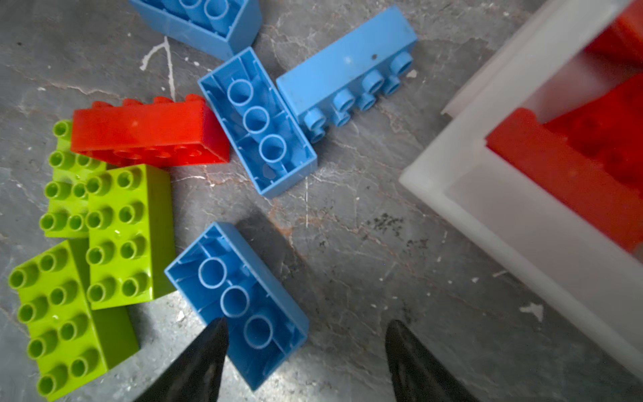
1. From the viewpoint of someone facing the lens, which side is the clamped blue brick at x=338, y=81 on when compared to the blue lego at x=215, y=25, right or left?
1) right
2) left
2
2. If every pixel's x is replaced by image width minus x, does the clamped blue brick at x=338, y=81 then sit to the left or right of the blue lego at x=215, y=25?
1) right
2) left
2
